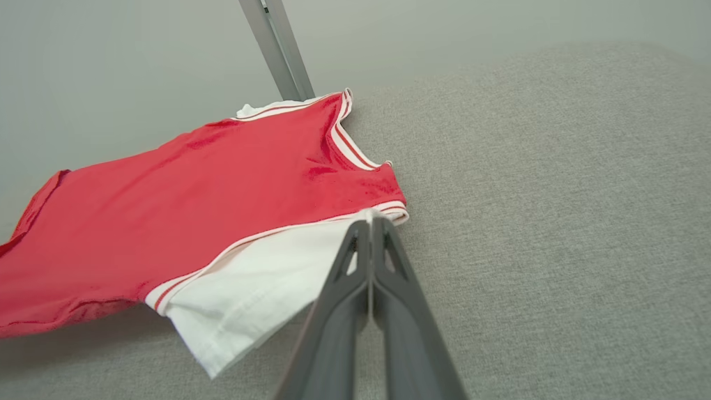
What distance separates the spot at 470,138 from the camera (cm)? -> 31.4 cm
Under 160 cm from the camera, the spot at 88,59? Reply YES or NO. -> YES
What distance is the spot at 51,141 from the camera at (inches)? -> 33.7 in
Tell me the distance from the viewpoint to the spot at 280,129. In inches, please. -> 15.7 in
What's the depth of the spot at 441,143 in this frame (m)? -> 0.318 m
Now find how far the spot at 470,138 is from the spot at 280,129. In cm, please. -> 21.2 cm
